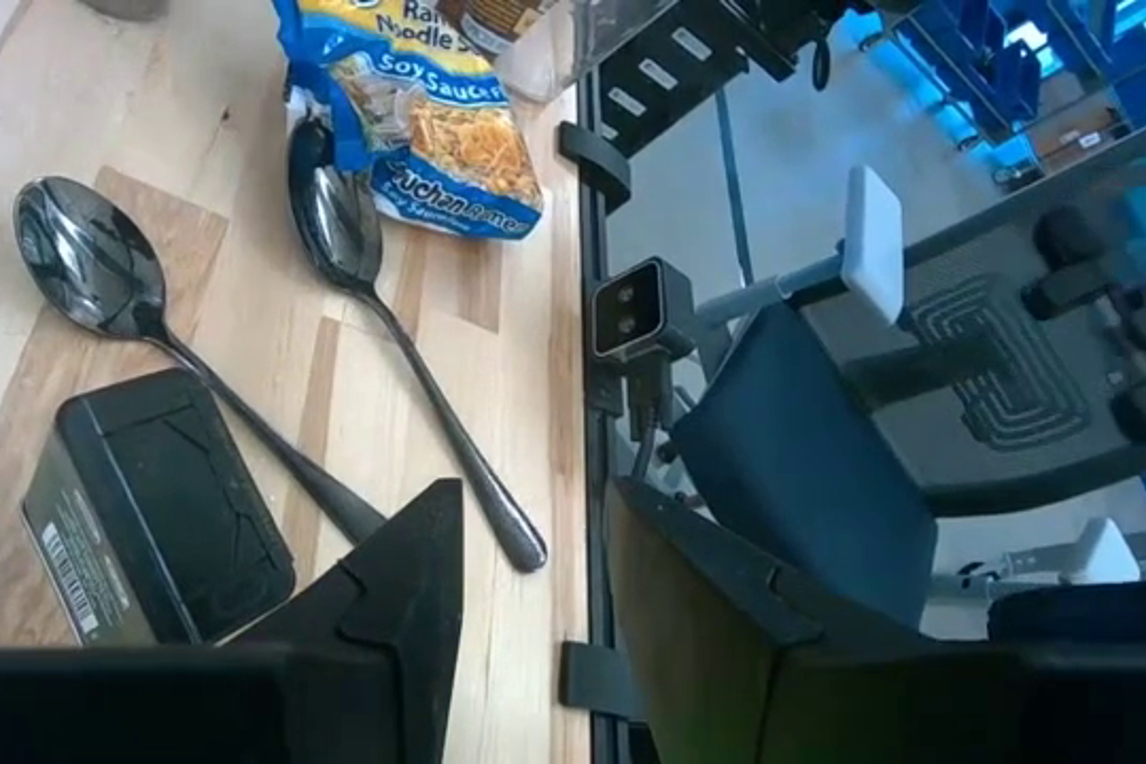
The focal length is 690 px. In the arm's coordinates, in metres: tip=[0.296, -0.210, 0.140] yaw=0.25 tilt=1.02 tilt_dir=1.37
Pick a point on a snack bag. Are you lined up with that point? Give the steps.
Snack bag: at (389, 73)
Spot straight below the gripper: (238, 643)
Offset right in the picture ~ 0.006 m
Offset up in the picture ~ 0.225 m
Picture right, in the arm's axes = (cos(yaw), sin(yaw)) = (cos(0.25), sin(0.25)) = (0.969, 0.247)
Picture up, in the arm's axes = (-sin(yaw), cos(yaw)) = (-0.247, 0.969)
Move = offset right * picture right + offset up * picture up = 0.006 * (0.969, 0.247) + 0.225 * (-0.247, 0.969) = (-0.050, 0.220) m
Target = tip + move = (0.296, -0.210) + (-0.050, 0.220) = (0.246, 0.010) m
Distance to move = sqrt((-0.050)**2 + 0.220**2) = 0.226 m
Lined up (within 0.02 m)? 0.226 >= 0.02, so no
